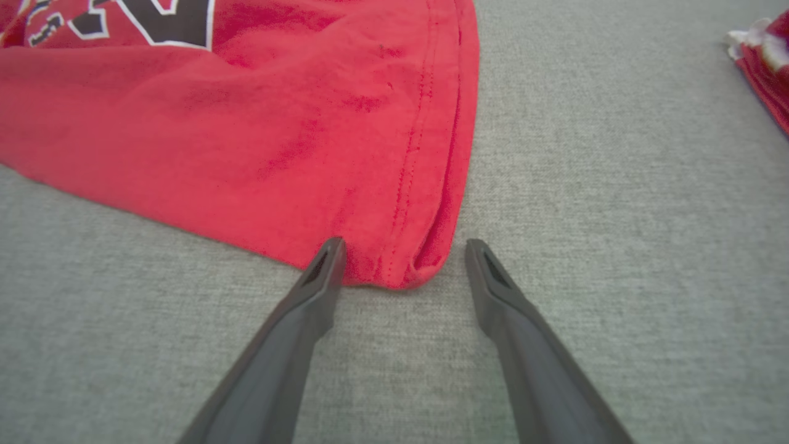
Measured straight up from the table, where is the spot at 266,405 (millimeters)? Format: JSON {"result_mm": 28}
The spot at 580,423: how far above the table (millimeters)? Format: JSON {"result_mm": 27}
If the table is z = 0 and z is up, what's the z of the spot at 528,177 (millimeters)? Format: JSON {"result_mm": 0}
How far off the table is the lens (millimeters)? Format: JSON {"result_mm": 94}
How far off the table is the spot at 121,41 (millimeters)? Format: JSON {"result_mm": 22}
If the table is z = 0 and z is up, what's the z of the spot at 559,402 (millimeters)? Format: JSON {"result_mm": 25}
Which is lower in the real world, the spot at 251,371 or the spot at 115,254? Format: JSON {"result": "spot at 115,254"}
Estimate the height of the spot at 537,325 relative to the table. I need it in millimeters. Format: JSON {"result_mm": 18}
